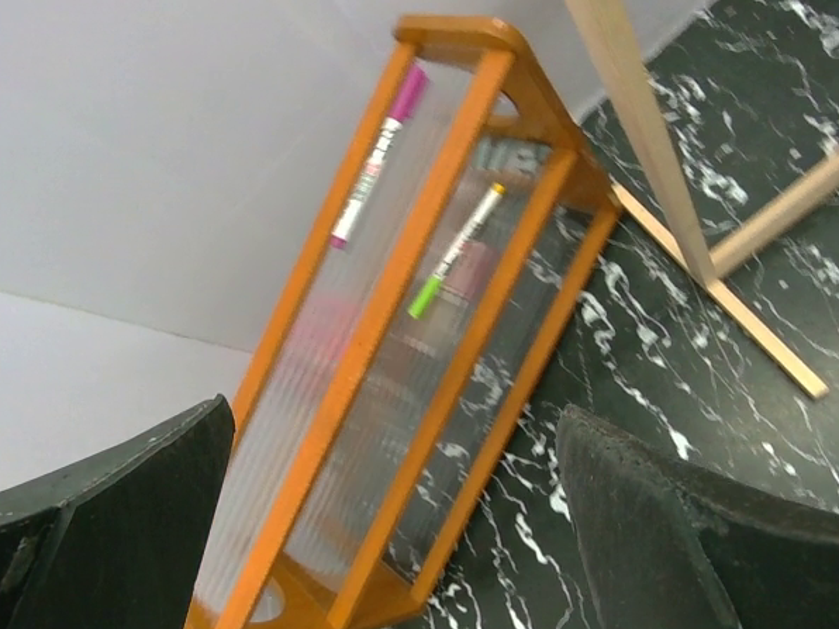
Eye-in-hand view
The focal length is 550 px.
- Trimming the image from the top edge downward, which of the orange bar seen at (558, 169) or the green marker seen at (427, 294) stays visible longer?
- the green marker
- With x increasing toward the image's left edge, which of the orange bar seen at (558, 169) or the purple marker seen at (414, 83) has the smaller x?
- the orange bar
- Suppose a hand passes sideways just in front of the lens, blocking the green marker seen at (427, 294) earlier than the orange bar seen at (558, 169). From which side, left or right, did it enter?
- left
